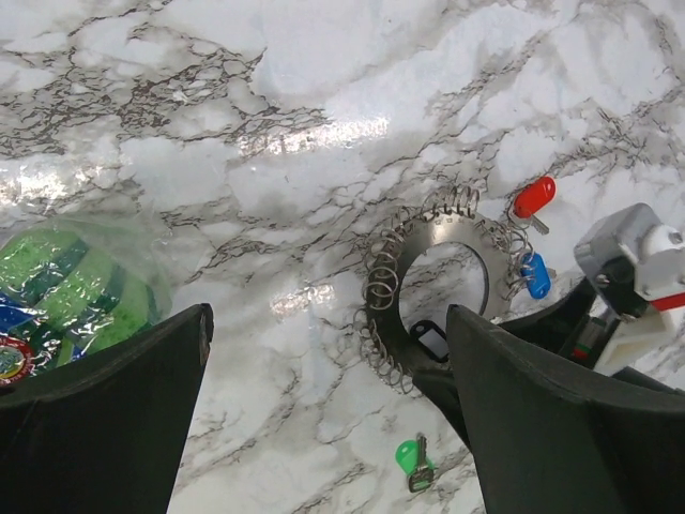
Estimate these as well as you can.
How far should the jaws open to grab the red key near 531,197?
0.9 inches.
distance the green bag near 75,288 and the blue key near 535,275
13.4 inches.
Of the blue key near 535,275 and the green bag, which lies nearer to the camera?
The green bag.
